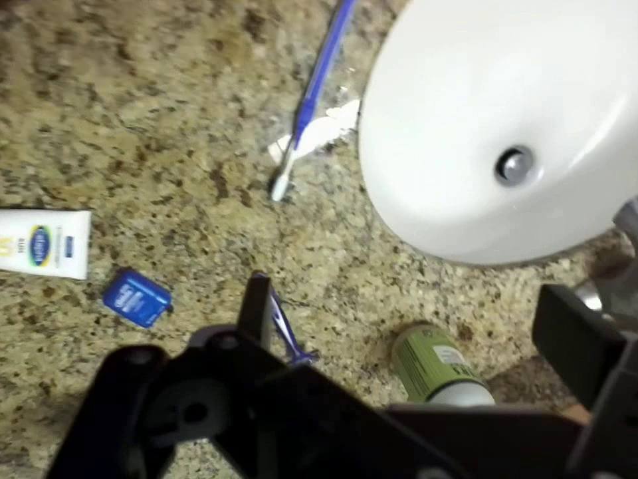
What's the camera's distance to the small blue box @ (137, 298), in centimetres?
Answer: 45 centimetres
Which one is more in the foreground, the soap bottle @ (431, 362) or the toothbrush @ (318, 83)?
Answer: The toothbrush
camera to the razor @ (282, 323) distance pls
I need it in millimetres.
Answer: 503 millimetres
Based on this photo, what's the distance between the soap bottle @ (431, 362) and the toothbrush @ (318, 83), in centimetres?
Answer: 28 centimetres
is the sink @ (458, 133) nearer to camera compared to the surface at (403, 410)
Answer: No
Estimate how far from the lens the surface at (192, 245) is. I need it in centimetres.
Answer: 46 centimetres
